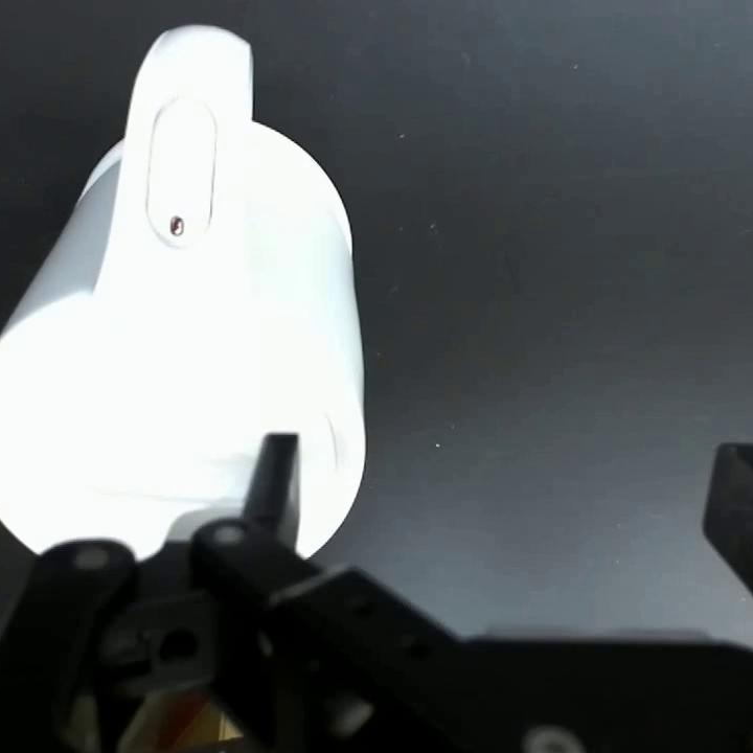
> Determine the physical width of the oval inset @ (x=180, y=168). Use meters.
0.017 meters
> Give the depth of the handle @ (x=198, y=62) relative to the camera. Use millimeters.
215 millimeters
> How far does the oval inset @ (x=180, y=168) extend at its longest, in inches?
1.5 inches
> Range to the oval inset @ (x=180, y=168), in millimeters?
203 millimeters
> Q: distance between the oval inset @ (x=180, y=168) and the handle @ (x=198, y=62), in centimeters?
3.5 centimeters
